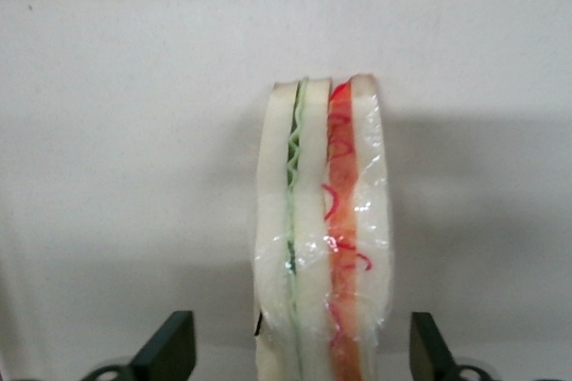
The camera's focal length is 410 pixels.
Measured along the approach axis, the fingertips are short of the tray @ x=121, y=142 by 47mm.
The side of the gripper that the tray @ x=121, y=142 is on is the left.
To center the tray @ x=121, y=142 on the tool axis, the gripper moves 91mm to the left and 69mm up.
